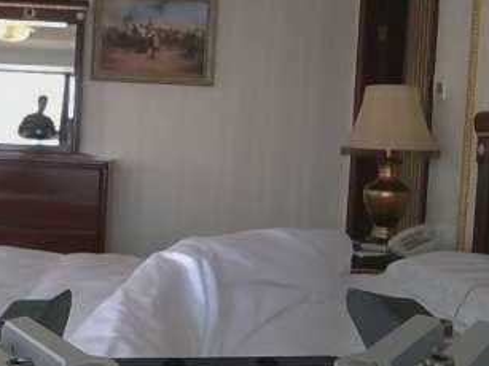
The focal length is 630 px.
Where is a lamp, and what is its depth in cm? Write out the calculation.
Pixel: (389, 126)
Edges: (371, 87), (407, 204)
Apparent size = √((407 - 371)² + (204 - 87)²) = 122 px
True size ≈ 55.2 cm
Depth = focal length × true size / apparent size = 630 × 55.2 / 122 = 285.0 cm
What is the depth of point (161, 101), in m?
4.108
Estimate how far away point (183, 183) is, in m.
4.126
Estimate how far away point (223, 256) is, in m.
1.092
